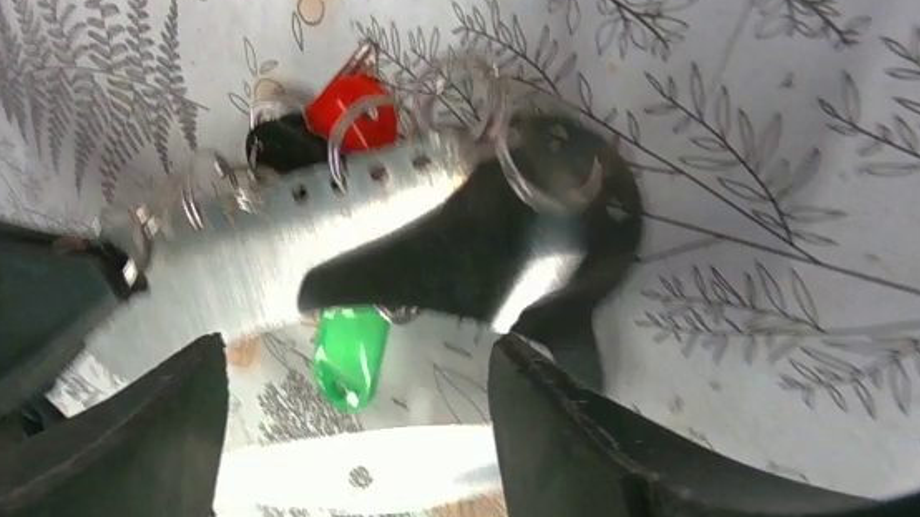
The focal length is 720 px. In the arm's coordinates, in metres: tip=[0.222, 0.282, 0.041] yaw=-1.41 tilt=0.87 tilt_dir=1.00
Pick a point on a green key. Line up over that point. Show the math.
Green key: at (351, 351)
Going straight down, the gripper lands at: (456, 300)
Offset right in the image ≈ -0.032 m
Offset up in the image ≈ -0.022 m
Image right, in the arm's axes = (cos(yaw), sin(yaw)) = (cos(-1.41), sin(-1.41)) = (0.160, -0.987)
Image up, in the arm's axes = (-sin(yaw), cos(yaw)) = (0.987, 0.160)
Move = offset right × image right + offset up × image up = -0.032 × (0.160, -0.987) + (-0.022) × (0.987, 0.160) = (-0.027, 0.028) m
Target = tip + move = (0.222, 0.282) + (-0.027, 0.028) = (0.195, 0.310) m
Length of the move = √((-0.027)² + 0.028²) = 0.039 m
Lined up already (within 0.02 m)? 0.039 ≥ 0.02, so no
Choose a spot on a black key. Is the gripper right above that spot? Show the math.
Black key: at (286, 145)
Going straight down, the gripper lands at: (456, 300)
Offset right in the image ≈ -0.043 m
Offset up in the image ≈ 0.035 m
Image right, in the arm's axes = (cos(yaw), sin(yaw)) = (cos(-1.41), sin(-1.41)) = (0.160, -0.987)
Image up, in the arm's axes = (-sin(yaw), cos(yaw)) = (0.987, 0.160)
Move = offset right × image right + offset up × image up = -0.043 × (0.160, -0.987) + 0.035 × (0.987, 0.160) = (0.028, 0.048) m
Target = tip + move = (0.222, 0.282) + (0.028, 0.048) = (0.250, 0.330) m
Length of the move = √(0.028² + 0.048²) = 0.056 m
Lined up (within 0.02 m)? 0.056 ≥ 0.02, so no
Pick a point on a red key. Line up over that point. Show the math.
Red key: at (337, 102)
Going straight down, the gripper lands at: (456, 300)
Offset right in the image ≈ -0.032 m
Offset up in the image ≈ 0.046 m
Image right, in the arm's axes = (cos(yaw), sin(yaw)) = (cos(-1.41), sin(-1.41)) = (0.160, -0.987)
Image up, in the arm's axes = (-sin(yaw), cos(yaw)) = (0.987, 0.160)
Move = offset right × image right + offset up × image up = -0.032 × (0.160, -0.987) + 0.046 × (0.987, 0.160) = (0.040, 0.039) m
Target = tip + move = (0.222, 0.282) + (0.040, 0.039) = (0.262, 0.321) m
Length of the move = √(0.040² + 0.039²) = 0.056 m
Lined up already (within 0.02 m)? 0.056 ≥ 0.02, so no
